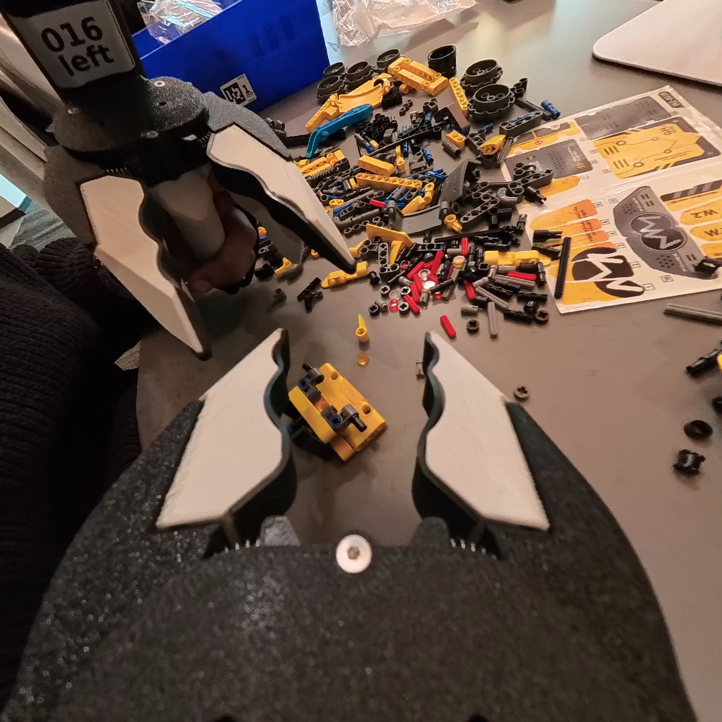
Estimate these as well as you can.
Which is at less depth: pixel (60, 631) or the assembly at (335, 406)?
pixel (60, 631)
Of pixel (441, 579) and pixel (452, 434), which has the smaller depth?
pixel (441, 579)
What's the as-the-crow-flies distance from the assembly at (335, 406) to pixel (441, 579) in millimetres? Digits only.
130
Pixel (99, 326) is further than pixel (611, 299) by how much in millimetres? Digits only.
82
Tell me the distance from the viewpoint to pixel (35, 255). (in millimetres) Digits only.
267
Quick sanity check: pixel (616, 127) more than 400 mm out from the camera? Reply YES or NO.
NO
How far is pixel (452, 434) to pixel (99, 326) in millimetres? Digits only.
300
